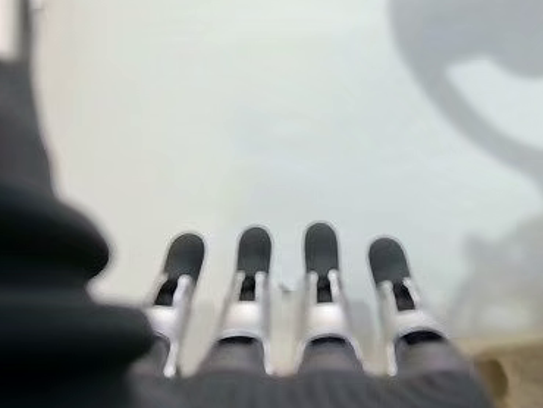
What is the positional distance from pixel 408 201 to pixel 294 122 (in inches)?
3.36

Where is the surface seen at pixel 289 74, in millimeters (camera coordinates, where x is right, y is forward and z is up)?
(11, 291, 82)

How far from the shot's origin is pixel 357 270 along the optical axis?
0.236 m

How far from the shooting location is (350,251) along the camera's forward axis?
242 millimetres

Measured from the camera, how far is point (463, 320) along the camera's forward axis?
0.742 feet

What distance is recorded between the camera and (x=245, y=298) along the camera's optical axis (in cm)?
14.4

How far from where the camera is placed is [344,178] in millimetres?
257

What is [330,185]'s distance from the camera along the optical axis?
0.259 meters

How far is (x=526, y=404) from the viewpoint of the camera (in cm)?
25.4

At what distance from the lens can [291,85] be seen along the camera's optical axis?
288 mm

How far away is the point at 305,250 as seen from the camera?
158mm

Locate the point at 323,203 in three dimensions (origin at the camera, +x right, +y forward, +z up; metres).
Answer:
(0.029, 0.257, 0.001)

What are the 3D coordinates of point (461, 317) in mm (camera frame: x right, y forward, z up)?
(92, 226, -55)
